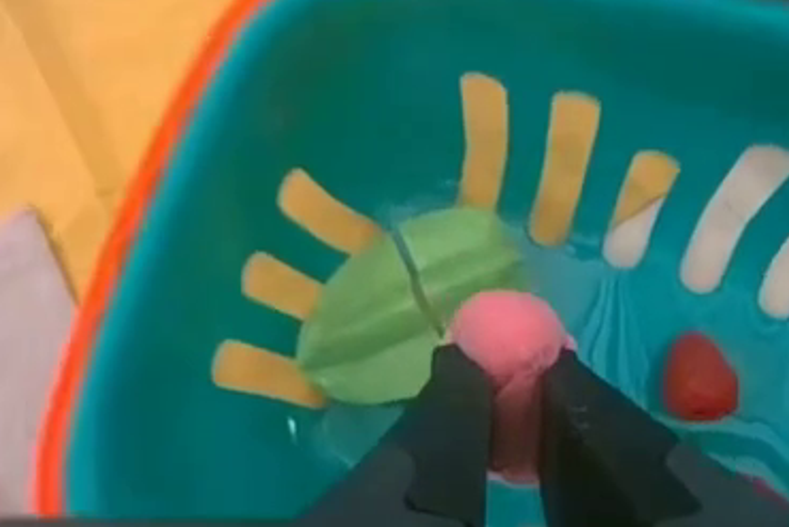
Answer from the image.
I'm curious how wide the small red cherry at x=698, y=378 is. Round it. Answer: About 0.02 meters
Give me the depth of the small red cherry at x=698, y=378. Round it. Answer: About 0.21 meters
